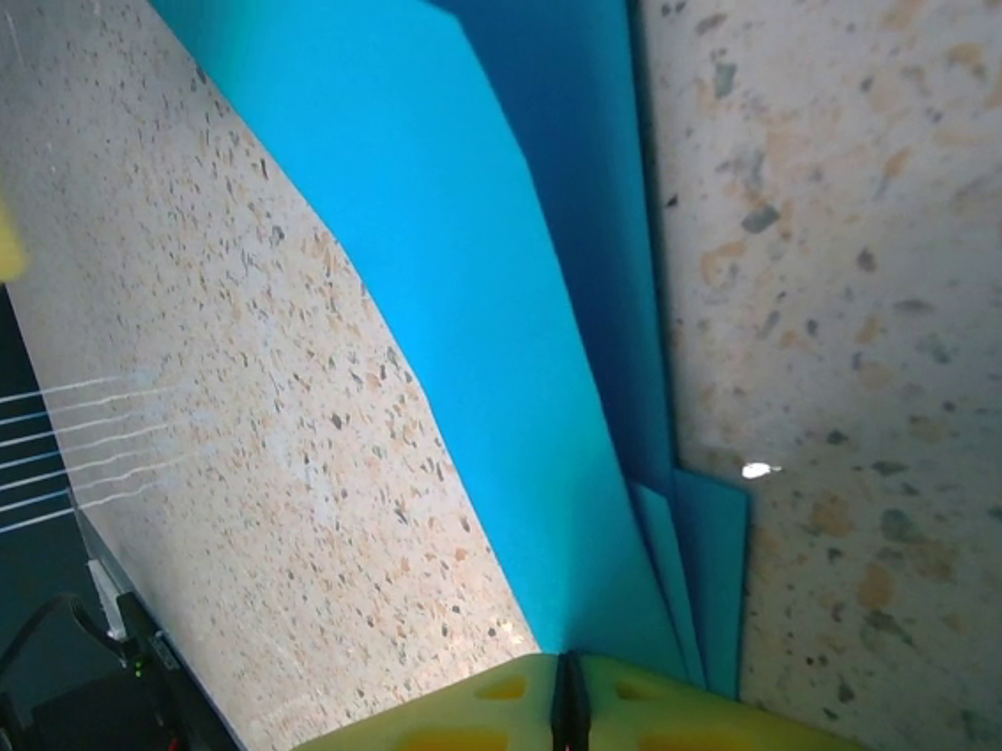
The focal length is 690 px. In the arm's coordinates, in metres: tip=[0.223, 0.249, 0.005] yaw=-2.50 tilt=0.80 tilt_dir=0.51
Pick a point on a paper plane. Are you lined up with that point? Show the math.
Paper plane: at (523, 299)
Going straight down, the gripper lands at: (588, 676)
Offset right in the picture: about -0.005 m
Offset up in the picture: about 0.052 m
Picture right, in the arm's axes = (cos(yaw), sin(yaw)) = (cos(-2.50), sin(-2.50)) = (-0.801, -0.598)
Picture up, in the arm's axes = (-sin(yaw), cos(yaw)) = (0.598, -0.801)
Move = offset right * picture right + offset up * picture up = -0.005 * (-0.801, -0.598) + 0.052 * (0.598, -0.801) = (0.035, -0.039) m
Target = tip + move = (0.223, 0.249) + (0.035, -0.039) = (0.258, 0.210) m
Length of the move = sqrt(0.035^2 + (-0.039)^2) = 0.052 m
Lined up (within 0.02 m)? 0.052 >= 0.02, so no
